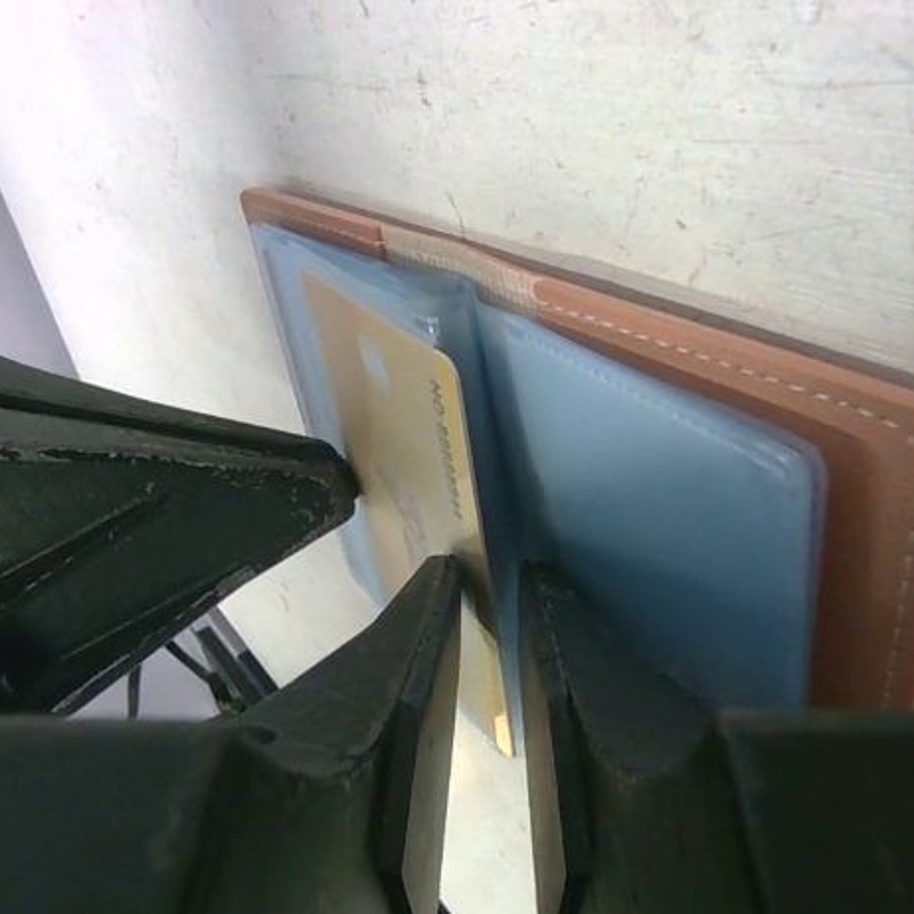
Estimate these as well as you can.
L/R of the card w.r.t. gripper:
left
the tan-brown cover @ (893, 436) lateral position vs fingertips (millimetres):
right 40
